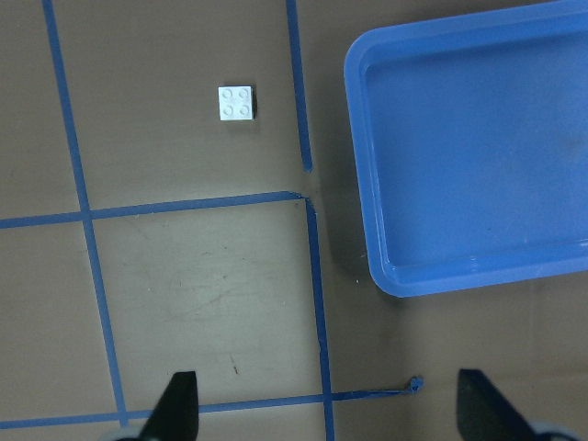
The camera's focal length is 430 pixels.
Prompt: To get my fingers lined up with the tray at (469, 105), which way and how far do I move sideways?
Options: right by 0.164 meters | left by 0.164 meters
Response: right by 0.164 meters

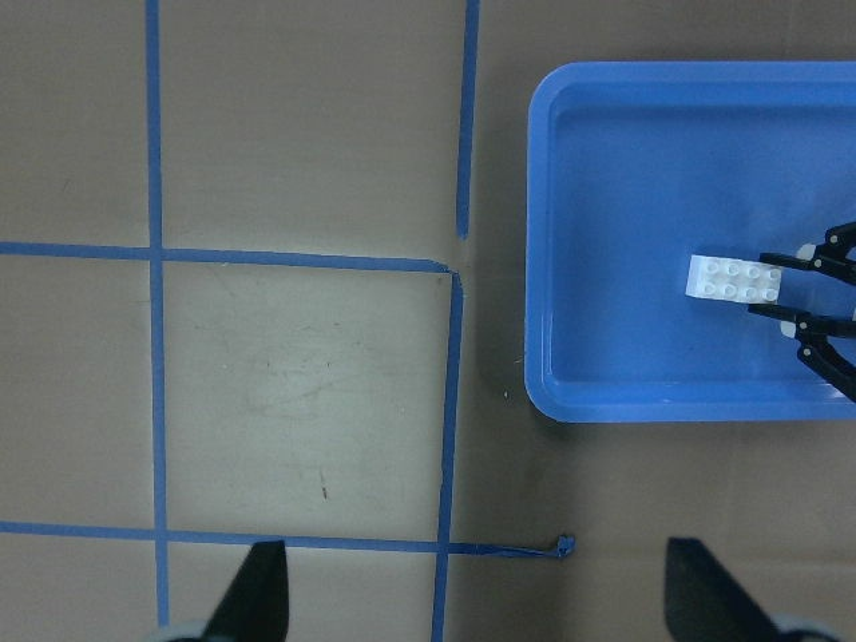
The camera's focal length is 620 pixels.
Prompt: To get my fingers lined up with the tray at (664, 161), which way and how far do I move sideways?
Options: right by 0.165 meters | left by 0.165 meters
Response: right by 0.165 meters

